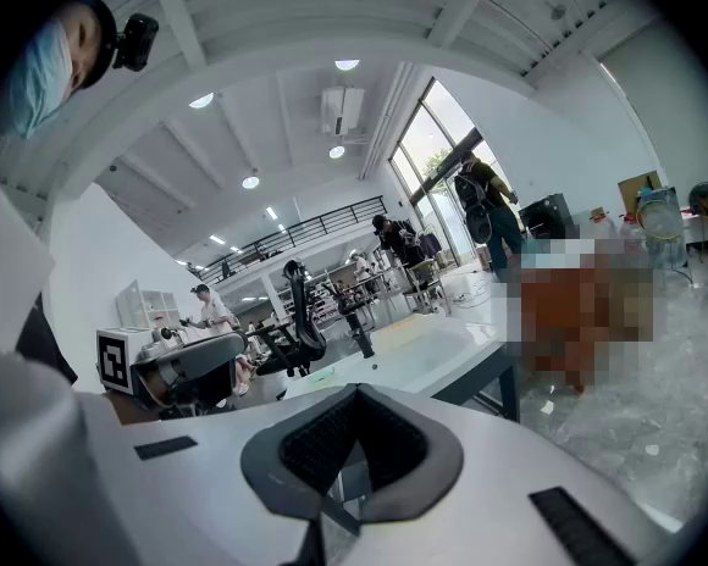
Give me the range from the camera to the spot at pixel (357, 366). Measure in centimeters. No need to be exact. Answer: The spot at pixel (357, 366) sits about 62 cm away.
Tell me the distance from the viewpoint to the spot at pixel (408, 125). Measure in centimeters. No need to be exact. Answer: Somewhere near 447 cm.
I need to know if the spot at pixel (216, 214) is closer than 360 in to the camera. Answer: Yes.
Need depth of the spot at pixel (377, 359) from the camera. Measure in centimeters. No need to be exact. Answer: It's 63 cm away.
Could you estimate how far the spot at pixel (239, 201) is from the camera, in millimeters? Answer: The camera is 5696 mm from the spot at pixel (239, 201).
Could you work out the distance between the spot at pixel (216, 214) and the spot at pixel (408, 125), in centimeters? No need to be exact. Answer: Just about 692 cm.
